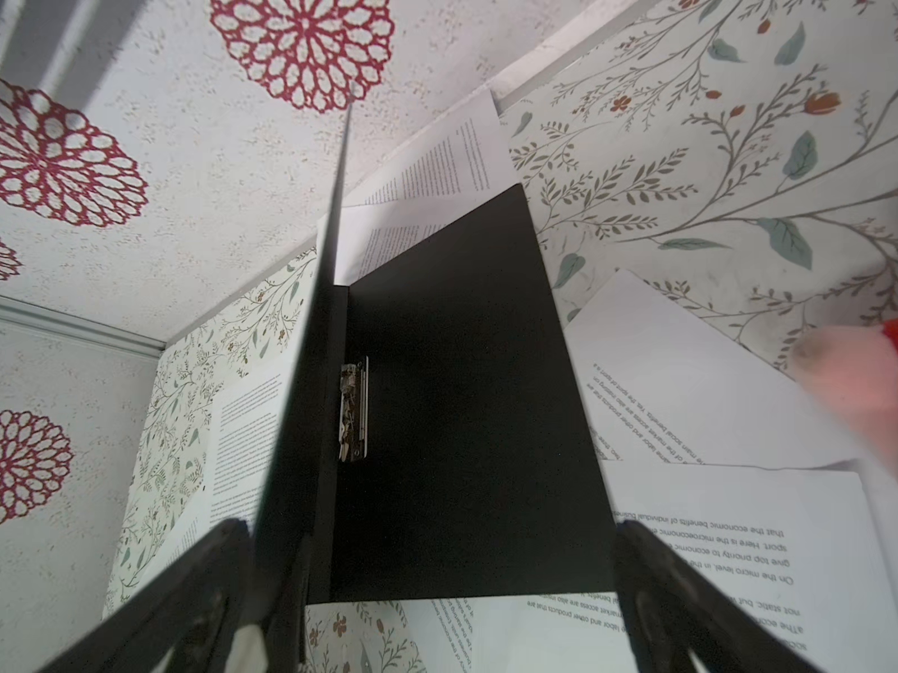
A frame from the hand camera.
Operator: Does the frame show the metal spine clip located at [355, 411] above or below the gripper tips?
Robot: Above.
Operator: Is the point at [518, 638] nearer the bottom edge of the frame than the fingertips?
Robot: Yes.
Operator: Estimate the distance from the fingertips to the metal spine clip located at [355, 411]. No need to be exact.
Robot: 301 mm.
